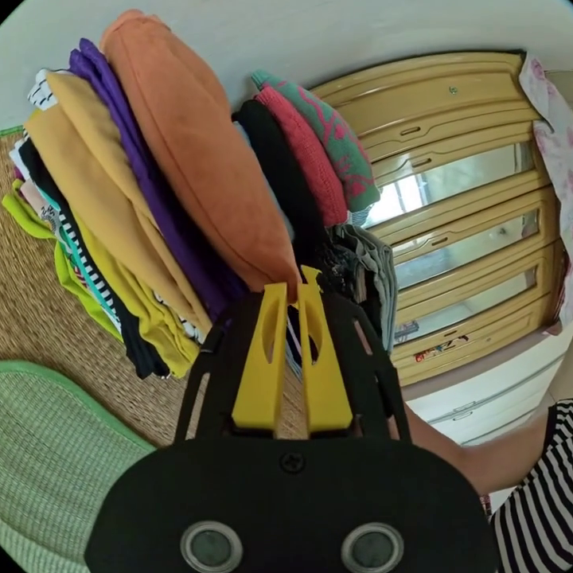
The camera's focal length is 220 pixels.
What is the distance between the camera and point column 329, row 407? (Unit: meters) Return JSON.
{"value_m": 0.064}
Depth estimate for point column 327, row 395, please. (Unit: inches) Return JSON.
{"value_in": 2.7}
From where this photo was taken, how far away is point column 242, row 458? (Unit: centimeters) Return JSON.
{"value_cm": 4.6}
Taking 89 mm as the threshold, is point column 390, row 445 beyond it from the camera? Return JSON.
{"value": false}
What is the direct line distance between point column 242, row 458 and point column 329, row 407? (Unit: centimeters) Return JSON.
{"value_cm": 3.2}
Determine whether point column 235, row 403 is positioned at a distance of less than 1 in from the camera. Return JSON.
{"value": false}
